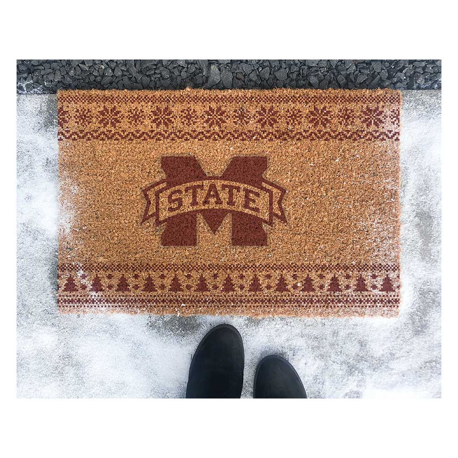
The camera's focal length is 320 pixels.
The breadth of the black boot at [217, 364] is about 4.1 inches.
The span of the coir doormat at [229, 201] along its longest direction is 26.6 inches.
